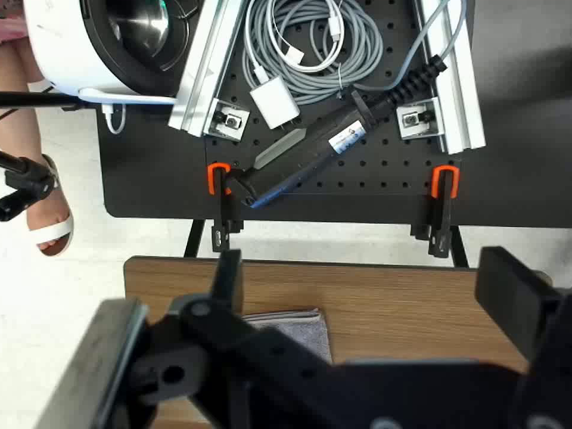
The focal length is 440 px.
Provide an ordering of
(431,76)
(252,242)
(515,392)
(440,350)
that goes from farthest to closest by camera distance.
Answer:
1. (252,242)
2. (440,350)
3. (431,76)
4. (515,392)

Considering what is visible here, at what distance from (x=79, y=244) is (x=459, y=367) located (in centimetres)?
157.8

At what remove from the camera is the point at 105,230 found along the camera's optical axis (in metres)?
1.467

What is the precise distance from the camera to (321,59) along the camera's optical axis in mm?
501

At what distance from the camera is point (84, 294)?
153.8cm

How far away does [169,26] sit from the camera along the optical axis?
19.96 inches

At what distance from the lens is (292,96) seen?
52.5cm

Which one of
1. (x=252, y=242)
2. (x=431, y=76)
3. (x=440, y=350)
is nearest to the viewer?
(x=431, y=76)

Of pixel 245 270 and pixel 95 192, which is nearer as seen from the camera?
pixel 245 270

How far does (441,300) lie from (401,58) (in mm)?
349

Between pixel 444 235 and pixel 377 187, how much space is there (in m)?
0.099

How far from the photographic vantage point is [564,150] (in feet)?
1.738

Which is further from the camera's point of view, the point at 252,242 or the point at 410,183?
the point at 252,242

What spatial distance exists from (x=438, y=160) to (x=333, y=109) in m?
0.143

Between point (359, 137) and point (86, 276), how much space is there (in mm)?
1320

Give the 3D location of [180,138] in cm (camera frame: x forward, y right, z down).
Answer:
(55.8, -13.5, -9.7)

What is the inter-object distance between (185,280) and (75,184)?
0.949 metres

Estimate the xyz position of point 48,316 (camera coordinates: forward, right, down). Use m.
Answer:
(1.576, -0.851, 0.367)

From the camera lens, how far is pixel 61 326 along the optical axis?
1581mm

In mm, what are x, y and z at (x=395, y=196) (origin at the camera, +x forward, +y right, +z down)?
(548, 137, -22)

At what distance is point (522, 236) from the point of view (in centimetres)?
130.1

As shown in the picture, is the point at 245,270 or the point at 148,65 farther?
the point at 245,270

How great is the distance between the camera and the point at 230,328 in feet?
0.343
